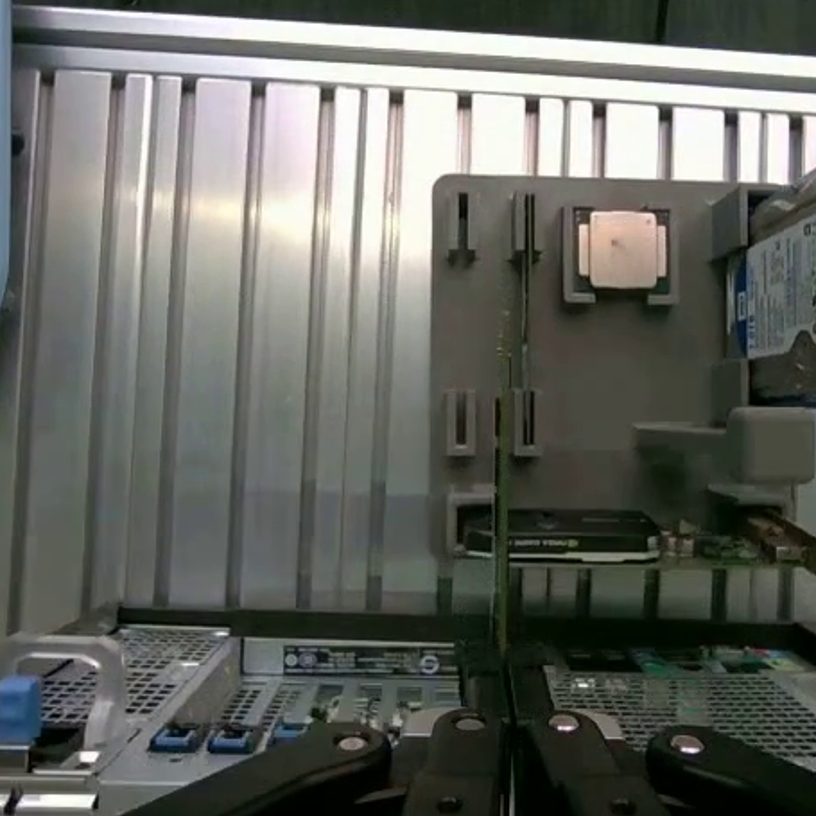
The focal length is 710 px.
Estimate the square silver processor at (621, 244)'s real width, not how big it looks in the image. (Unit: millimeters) ~49 mm
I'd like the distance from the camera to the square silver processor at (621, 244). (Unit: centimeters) ~38.9 cm
